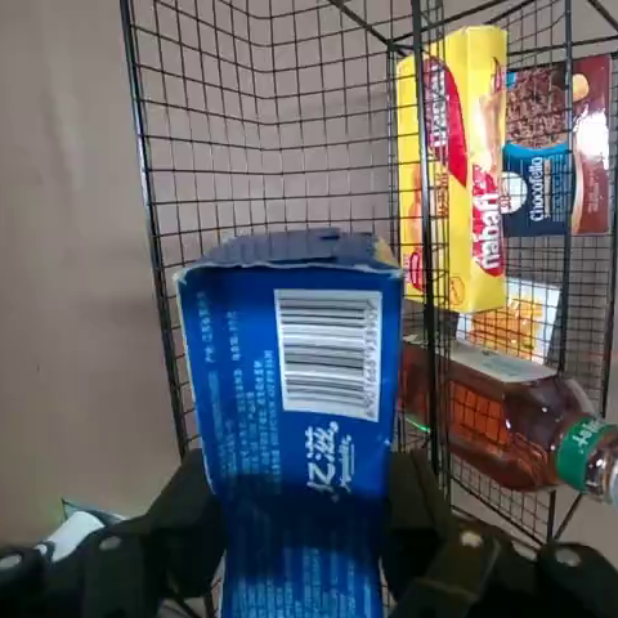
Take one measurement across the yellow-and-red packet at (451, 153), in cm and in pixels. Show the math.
Actual span ≈ 19.4 cm
Edges: (450, 308), (452, 34)
Apparent span = √((452 - 450)² + (308 - 34)²) = 274 px
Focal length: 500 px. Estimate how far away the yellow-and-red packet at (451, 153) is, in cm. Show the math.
Distance = focal length × actual span / apparent span = 500 × 19.4 / 274 = 35.4 cm
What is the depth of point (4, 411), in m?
1.059
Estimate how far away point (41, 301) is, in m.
0.925
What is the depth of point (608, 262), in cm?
52.0
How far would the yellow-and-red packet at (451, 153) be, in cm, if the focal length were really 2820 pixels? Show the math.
Distance = focal length × actual span / apparent span = 2820 × 19.4 / 274 = 199.7 cm
